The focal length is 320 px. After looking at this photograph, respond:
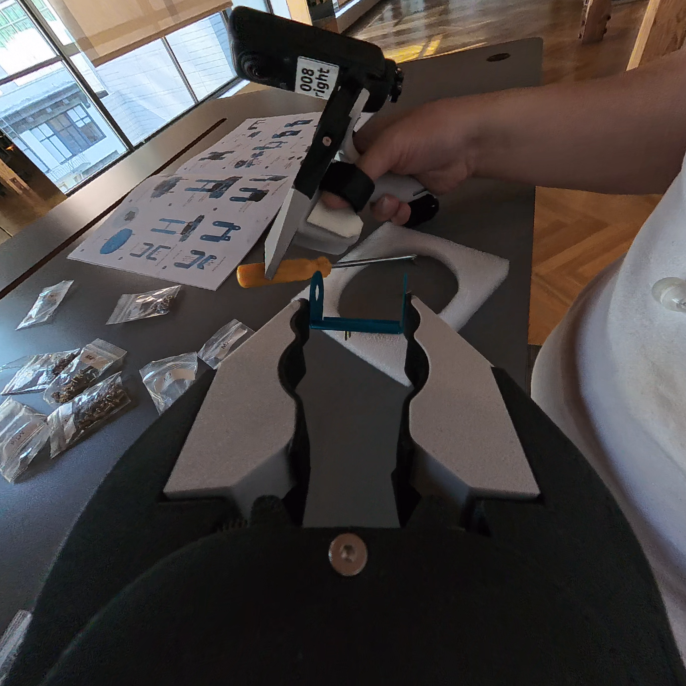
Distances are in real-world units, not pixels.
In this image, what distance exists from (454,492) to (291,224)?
0.667ft

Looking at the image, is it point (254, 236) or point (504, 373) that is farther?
point (254, 236)

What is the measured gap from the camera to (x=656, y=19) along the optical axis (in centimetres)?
150.1

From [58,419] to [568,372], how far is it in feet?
1.153

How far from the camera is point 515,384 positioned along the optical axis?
85mm

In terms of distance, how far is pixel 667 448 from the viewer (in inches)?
4.65

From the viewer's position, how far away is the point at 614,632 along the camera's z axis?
4.5 cm

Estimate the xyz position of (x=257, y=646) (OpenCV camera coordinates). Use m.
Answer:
(-0.011, 0.039, 0.044)

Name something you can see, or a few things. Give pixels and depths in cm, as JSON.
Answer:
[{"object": "screwdriver", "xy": [286, 272], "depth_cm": 24.3}, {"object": "dark table", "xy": [207, 319], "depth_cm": 28.9}, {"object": "blue U-shaped metal bracket", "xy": [354, 323], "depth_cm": 14.3}]

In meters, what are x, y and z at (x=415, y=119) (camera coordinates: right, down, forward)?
(0.052, -0.161, 0.220)

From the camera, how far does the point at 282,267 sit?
242 mm

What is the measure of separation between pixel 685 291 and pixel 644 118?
175mm

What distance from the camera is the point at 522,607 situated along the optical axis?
1.78 inches

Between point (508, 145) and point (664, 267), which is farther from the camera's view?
point (508, 145)

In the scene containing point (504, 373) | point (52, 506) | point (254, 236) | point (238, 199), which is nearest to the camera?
point (504, 373)

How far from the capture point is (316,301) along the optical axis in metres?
0.144

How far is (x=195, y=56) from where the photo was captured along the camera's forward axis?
12.959ft

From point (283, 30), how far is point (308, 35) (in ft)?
0.058
